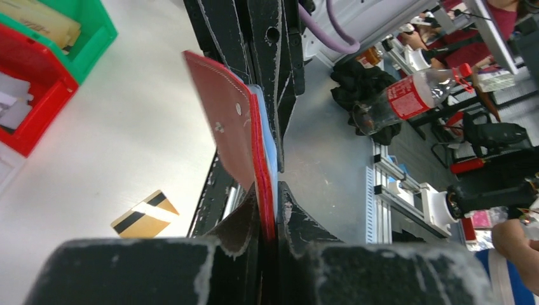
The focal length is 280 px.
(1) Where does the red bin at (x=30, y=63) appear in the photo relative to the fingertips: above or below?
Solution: In the photo, the red bin at (x=30, y=63) is above the fingertips.
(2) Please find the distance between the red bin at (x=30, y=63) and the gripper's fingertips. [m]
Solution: It measures 0.385 m.
